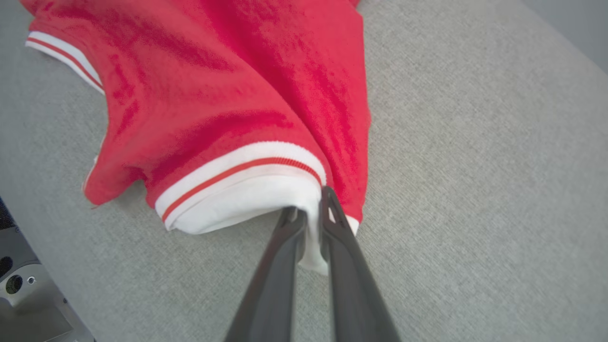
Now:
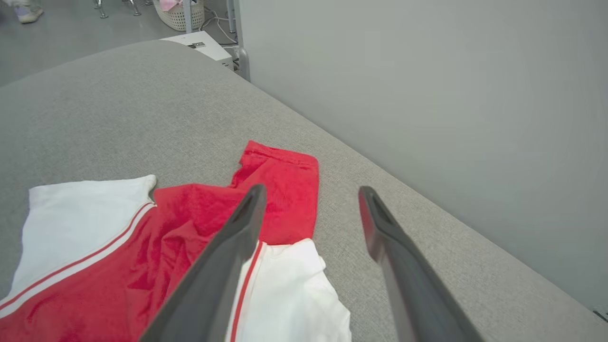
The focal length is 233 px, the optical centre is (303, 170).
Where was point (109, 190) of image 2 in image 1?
out of view
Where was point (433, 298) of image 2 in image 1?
on the gripper
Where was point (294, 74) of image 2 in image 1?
out of view
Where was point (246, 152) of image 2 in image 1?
out of view
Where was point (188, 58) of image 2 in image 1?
out of view
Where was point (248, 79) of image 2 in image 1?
out of view
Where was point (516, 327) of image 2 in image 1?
out of view
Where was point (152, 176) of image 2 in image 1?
out of view
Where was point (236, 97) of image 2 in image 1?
out of view
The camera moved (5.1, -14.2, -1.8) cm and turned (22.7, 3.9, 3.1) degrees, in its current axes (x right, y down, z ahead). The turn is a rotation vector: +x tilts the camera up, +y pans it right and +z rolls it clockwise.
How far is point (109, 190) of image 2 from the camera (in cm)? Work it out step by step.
In image 1: out of view, so can't triangulate
Estimated depth ≈ 26.7 cm
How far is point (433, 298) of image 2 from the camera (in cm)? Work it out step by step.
In image 1: it moves with the camera, so can't triangulate
Estimated depth ≈ 5.9 cm
